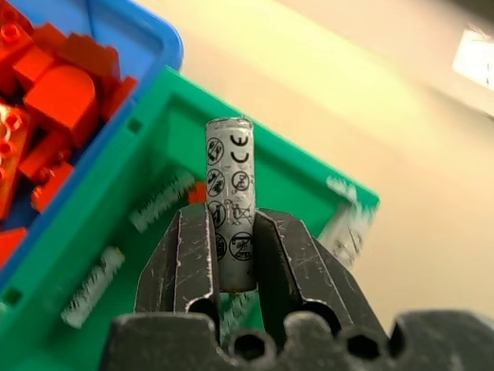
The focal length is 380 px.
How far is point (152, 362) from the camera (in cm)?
5.6
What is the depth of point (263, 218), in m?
0.102
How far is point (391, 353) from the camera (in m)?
0.060
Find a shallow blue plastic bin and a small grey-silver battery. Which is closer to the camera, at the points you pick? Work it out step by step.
Shallow blue plastic bin: at (90, 8), depth ≈ 21.5 cm
Small grey-silver battery: at (231, 167), depth ≈ 10.4 cm
Compare the depths: 10.4 < 21.5
Closer to the camera: small grey-silver battery
